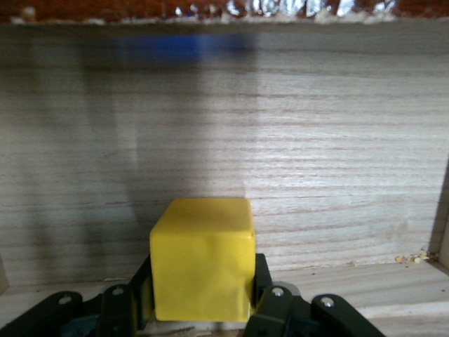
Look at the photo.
[request] Can you tell whether the yellow block is broader than 9.1 cm? Answer yes or no.
[reply] no
